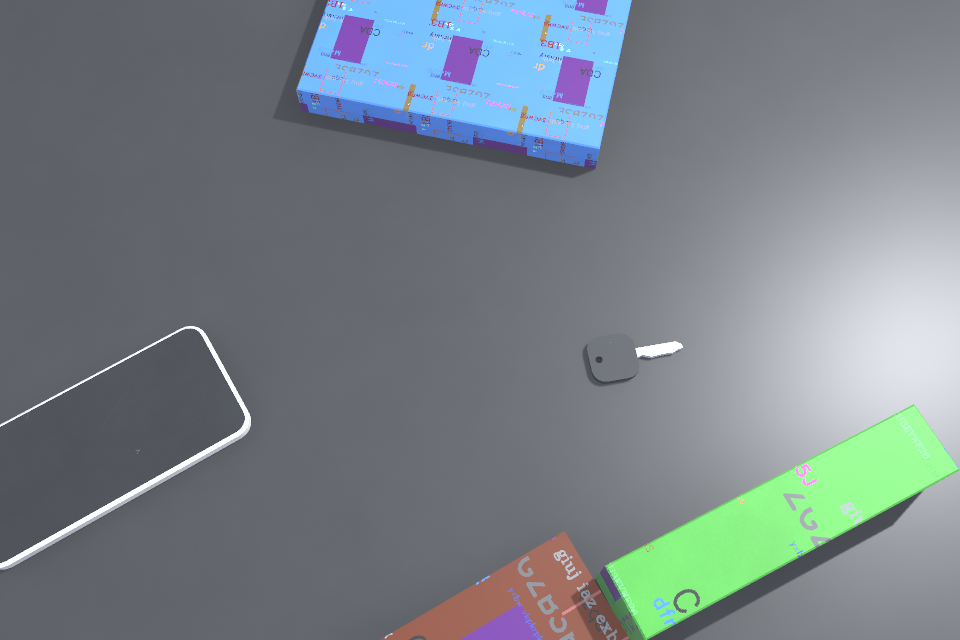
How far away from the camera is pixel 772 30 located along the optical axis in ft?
2.09

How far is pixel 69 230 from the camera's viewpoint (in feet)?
1.91

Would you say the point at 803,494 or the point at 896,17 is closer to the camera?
the point at 803,494

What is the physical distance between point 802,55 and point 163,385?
432mm

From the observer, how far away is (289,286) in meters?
0.57

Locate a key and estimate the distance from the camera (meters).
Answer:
(621,357), 0.548 meters

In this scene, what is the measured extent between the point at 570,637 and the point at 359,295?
218 millimetres

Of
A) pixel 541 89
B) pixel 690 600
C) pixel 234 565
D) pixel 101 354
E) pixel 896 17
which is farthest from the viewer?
pixel 896 17

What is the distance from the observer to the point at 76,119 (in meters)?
0.61

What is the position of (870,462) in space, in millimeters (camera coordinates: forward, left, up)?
(485, -189, -69)

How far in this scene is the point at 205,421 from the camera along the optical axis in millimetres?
530

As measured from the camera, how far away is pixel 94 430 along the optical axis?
52.8 cm

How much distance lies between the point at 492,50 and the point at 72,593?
1.244ft

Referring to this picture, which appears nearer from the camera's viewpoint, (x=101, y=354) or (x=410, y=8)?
(x=101, y=354)

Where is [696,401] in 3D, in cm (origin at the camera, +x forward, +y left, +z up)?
(54.2, -11.7, -4.4)

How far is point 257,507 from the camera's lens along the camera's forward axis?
520mm

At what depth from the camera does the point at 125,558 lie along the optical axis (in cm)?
51.1

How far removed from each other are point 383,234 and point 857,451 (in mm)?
281
